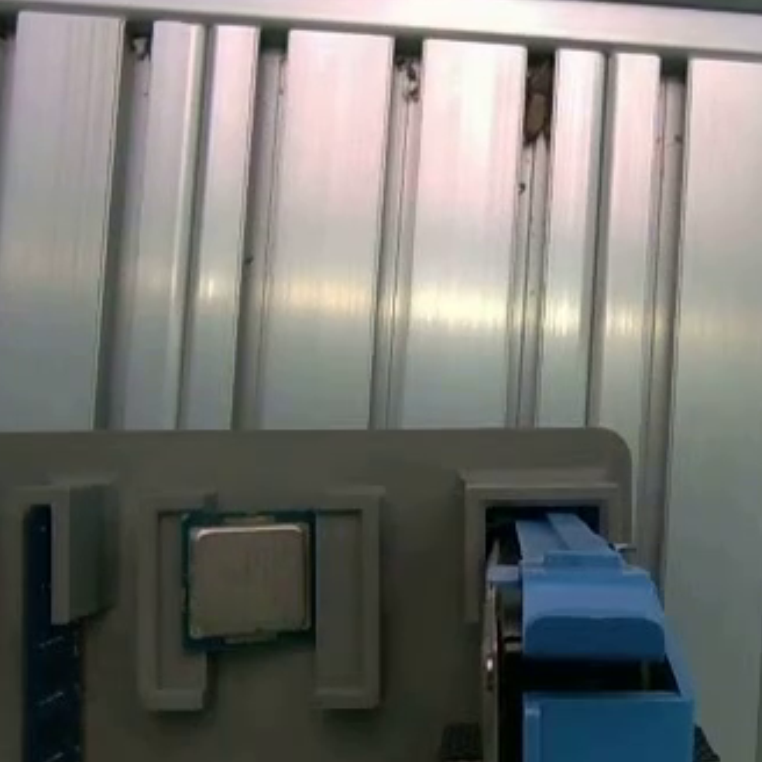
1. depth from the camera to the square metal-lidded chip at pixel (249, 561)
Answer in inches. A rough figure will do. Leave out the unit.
10
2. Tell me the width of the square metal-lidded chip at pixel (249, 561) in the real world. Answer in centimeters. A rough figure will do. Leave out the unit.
3
